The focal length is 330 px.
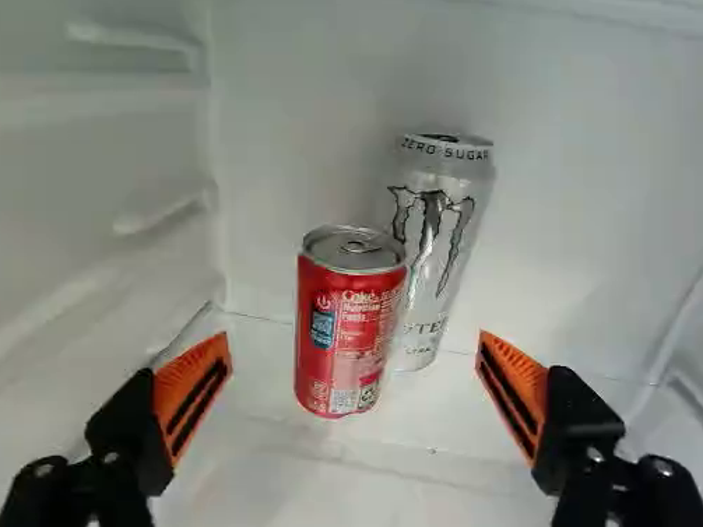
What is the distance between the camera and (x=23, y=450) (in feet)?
0.445

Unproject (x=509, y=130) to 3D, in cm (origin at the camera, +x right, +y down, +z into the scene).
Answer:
(9.9, -8.3, 20.9)

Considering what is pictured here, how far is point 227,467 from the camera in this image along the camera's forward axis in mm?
311

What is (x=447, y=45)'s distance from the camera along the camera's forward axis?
7.64 inches

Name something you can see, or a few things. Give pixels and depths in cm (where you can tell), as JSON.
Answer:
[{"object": "taller silver can", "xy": [456, 228], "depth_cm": 17.7}, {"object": "red drink can", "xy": [350, 319]}]

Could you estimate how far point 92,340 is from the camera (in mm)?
166

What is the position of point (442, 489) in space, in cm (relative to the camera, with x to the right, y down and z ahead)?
(9.0, 22.3, 32.2)

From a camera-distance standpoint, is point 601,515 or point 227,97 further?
point 227,97

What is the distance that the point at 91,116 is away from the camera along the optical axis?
145mm

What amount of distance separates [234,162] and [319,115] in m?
0.071

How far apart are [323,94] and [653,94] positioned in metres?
0.195

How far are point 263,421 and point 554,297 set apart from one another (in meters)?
0.303

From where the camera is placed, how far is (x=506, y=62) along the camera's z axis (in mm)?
194

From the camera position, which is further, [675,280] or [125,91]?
[675,280]

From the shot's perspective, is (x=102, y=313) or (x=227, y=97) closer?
(x=102, y=313)

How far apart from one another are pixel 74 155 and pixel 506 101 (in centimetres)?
22.7

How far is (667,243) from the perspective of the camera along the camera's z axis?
0.226m

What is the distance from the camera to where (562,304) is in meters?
0.253
